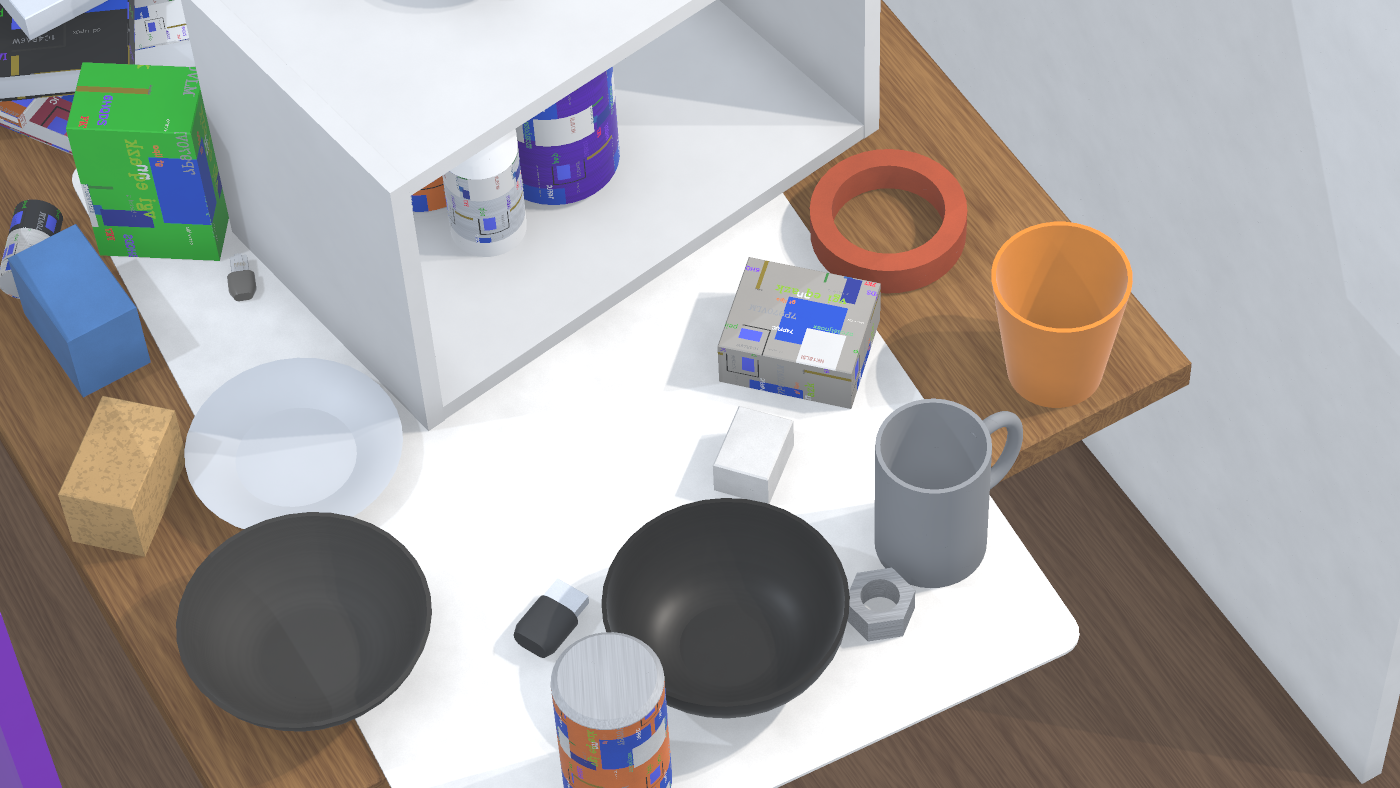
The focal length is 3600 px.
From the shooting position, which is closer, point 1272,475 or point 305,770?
point 305,770

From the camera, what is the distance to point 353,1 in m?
2.239

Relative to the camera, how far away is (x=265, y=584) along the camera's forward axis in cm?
225.7

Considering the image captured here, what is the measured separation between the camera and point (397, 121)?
2.180 meters

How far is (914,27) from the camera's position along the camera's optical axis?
3161 millimetres

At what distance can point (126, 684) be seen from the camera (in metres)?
3.119

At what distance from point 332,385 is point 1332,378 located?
81.5 cm

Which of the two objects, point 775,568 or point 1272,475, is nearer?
point 775,568

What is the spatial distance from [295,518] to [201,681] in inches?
4.94

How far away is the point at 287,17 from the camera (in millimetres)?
2233

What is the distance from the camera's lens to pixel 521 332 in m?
2.370

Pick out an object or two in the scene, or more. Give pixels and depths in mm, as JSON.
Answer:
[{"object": "cup", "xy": [1059, 297], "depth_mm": 2348}, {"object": "bowl", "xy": [304, 621], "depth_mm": 2253}]

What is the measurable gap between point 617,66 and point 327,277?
11.60 inches

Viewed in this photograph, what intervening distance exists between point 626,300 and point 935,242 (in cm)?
20.9

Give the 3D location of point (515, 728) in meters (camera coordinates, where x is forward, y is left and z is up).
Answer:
(2.206, 0.113, -0.205)

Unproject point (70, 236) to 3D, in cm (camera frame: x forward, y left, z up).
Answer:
(237.3, 41.5, 10.4)

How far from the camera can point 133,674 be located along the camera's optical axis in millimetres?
3125

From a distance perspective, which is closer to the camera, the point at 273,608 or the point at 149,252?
the point at 273,608
